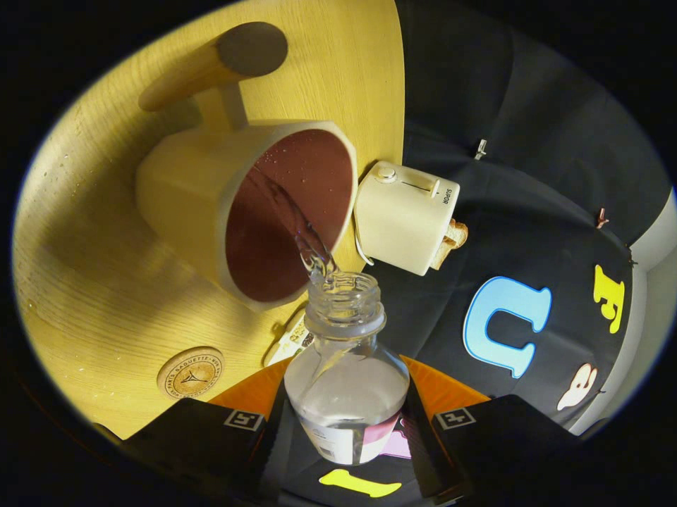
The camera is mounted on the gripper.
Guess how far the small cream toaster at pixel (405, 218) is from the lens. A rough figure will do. Close to 33 centimeters.
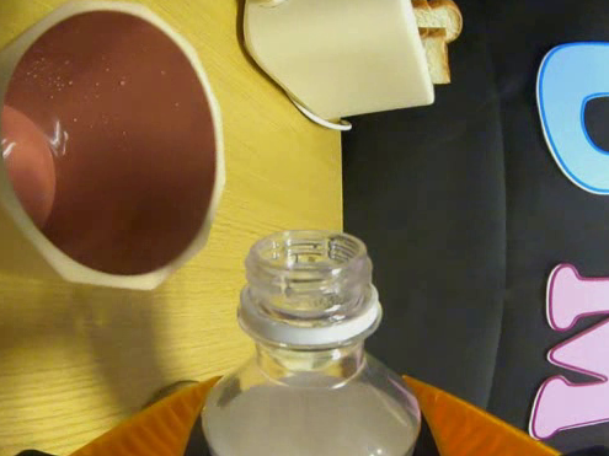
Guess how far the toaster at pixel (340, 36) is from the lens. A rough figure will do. Close to 31 centimeters.
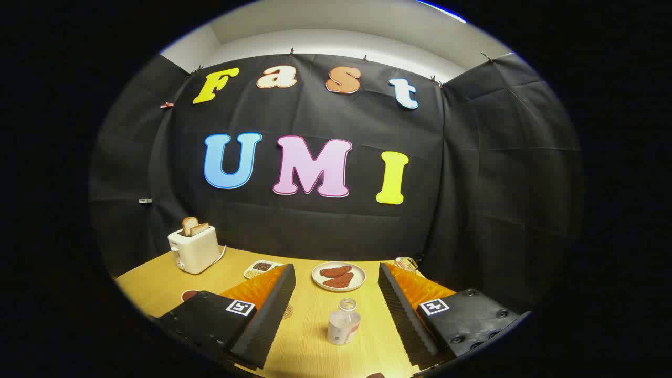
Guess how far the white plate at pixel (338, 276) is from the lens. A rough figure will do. Close to 57 centimeters.
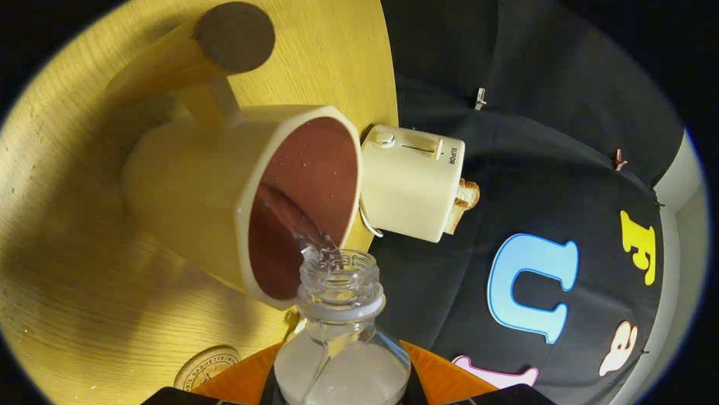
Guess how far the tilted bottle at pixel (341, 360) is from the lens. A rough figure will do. Close to 8 centimeters.
